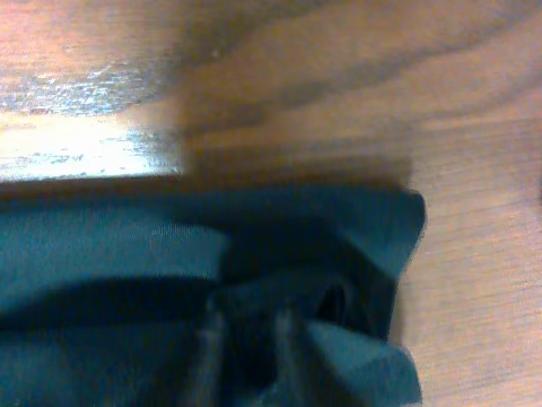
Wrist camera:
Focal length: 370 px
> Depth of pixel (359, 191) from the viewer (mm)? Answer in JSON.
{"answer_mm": 118}
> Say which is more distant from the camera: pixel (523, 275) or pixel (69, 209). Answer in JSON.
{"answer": "pixel (523, 275)"}
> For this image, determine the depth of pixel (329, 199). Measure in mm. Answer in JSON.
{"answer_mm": 116}
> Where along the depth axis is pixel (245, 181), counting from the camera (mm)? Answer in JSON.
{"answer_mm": 116}
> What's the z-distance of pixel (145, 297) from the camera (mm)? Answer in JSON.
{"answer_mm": 118}
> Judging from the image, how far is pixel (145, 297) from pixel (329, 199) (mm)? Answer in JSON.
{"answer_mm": 68}
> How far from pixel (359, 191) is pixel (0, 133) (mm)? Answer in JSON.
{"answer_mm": 108}
